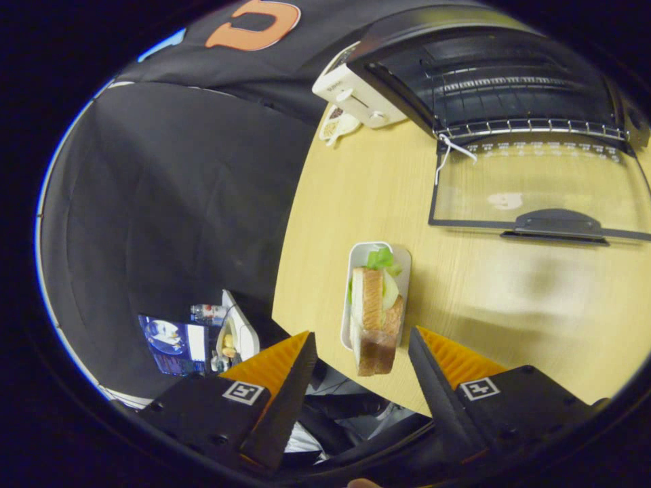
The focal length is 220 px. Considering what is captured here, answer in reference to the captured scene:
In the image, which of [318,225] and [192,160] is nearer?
[318,225]

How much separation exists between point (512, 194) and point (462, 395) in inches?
9.12

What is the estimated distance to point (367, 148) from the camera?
37.8cm

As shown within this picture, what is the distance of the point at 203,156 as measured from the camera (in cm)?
64.3

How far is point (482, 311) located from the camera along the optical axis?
17.6 cm

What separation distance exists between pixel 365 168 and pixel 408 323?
30.4 centimetres

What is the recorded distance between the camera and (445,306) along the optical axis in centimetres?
21.0

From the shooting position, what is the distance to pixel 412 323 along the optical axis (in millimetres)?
239

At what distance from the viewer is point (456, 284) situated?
20.7 centimetres

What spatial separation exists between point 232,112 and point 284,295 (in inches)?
30.77

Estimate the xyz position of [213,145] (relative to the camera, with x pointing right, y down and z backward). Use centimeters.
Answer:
(-43.4, -41.0, -64.7)

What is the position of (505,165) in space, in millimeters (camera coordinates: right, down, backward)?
(204, -110, -173)

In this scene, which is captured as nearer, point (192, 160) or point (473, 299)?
point (473, 299)

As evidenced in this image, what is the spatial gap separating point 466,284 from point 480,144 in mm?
210

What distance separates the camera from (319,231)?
44.0cm

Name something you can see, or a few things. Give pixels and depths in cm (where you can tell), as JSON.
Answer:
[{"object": "wire rack", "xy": [532, 127]}, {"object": "bench", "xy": [532, 298], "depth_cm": 13.4}, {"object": "small white tray", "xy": [356, 261]}, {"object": "sandwich", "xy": [373, 318]}]

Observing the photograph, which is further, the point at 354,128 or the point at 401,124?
the point at 354,128

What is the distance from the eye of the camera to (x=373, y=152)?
361mm
